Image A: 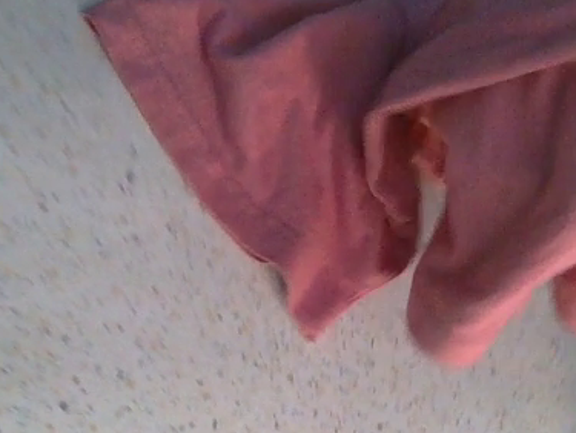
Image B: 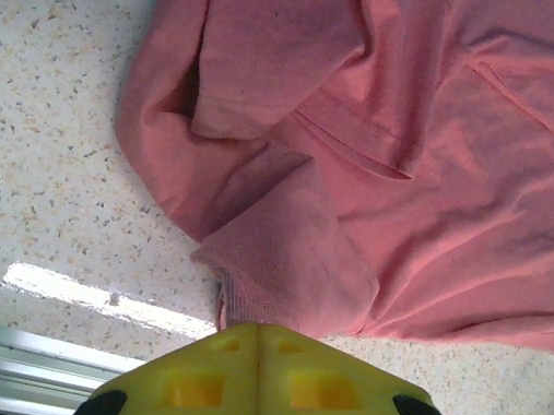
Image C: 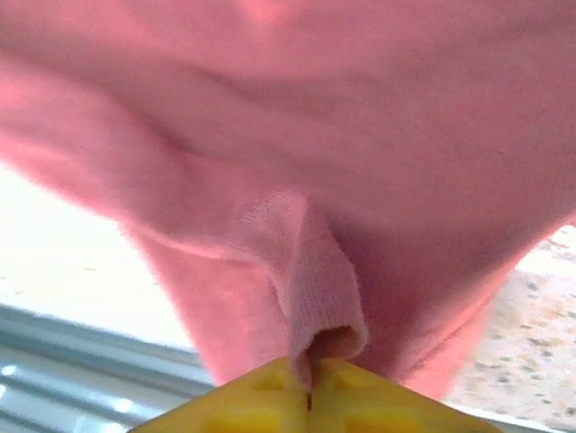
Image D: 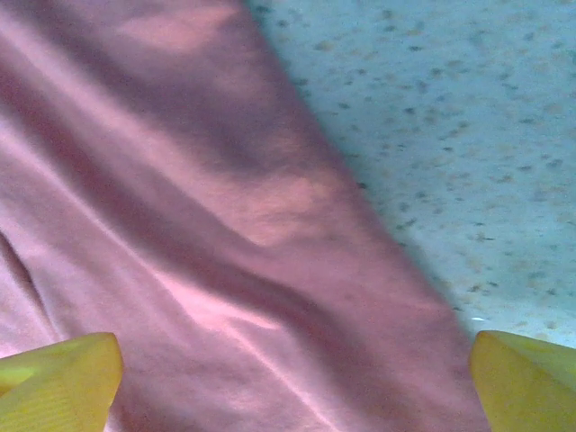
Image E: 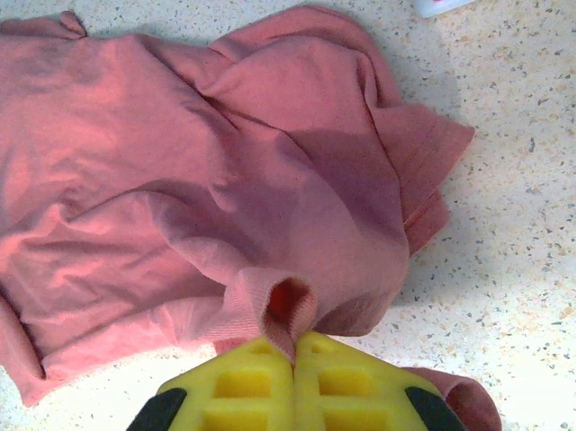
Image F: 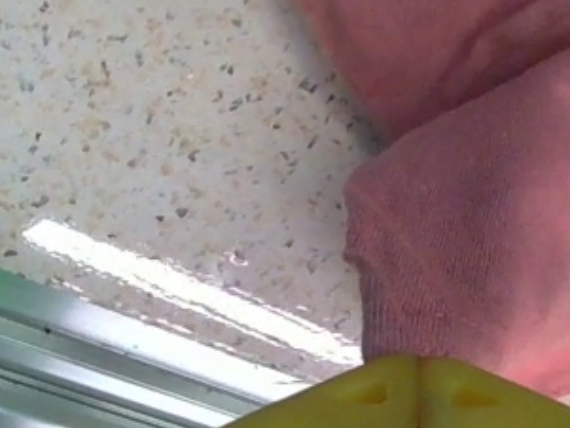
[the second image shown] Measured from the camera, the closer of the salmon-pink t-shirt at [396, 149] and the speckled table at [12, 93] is the speckled table.
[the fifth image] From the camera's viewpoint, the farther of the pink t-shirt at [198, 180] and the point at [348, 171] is the pink t-shirt at [198, 180].
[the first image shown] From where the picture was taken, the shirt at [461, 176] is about 256 millimetres away.
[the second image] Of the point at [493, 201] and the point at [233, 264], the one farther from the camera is the point at [493, 201].
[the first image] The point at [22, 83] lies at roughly 251 millimetres from the camera.
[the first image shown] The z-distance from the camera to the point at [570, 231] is 222 millimetres.
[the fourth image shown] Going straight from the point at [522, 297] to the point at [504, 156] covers 44 millimetres.
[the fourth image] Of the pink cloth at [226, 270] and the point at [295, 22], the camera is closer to the point at [295, 22].
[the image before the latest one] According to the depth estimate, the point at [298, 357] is 75 millimetres from the camera.
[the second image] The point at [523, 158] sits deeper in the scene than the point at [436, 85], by 66 millimetres.
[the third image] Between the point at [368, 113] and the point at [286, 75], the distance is 27 millimetres.
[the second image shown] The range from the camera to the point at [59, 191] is 218 millimetres.
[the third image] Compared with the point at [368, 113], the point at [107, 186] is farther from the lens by 39 millimetres.
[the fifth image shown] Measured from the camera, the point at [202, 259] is 235 millimetres away.
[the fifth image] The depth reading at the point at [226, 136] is 258 millimetres.
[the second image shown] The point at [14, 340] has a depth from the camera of 226 millimetres.
